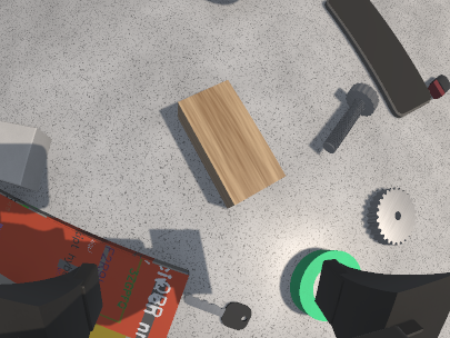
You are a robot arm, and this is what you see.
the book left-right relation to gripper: left
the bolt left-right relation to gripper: right
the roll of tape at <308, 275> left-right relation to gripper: right
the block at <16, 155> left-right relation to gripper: left
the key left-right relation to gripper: right
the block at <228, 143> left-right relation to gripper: right
